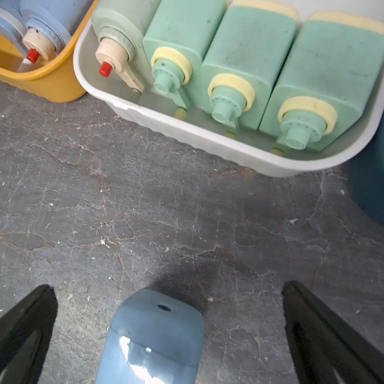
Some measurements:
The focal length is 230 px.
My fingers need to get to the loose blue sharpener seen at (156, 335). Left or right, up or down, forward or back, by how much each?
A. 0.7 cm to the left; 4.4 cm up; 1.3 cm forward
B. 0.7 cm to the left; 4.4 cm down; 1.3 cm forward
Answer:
B
